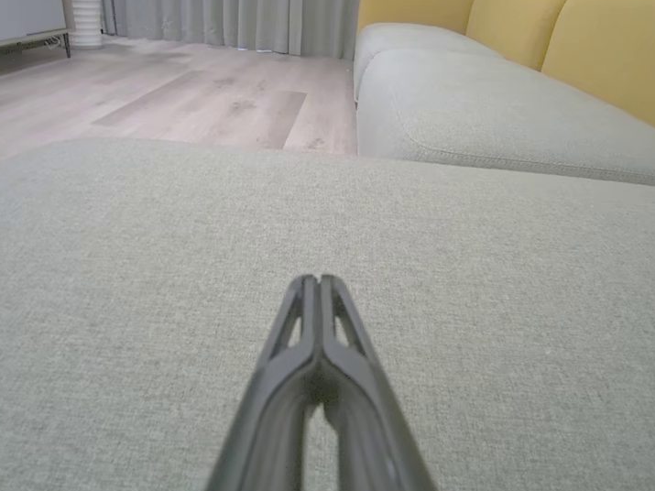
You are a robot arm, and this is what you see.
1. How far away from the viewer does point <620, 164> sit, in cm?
67 centimetres
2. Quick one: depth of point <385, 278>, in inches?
11 inches
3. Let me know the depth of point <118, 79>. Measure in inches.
88 inches
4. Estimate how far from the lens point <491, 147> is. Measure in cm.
67 centimetres
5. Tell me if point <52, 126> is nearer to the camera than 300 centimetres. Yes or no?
yes
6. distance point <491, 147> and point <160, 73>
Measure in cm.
222 centimetres
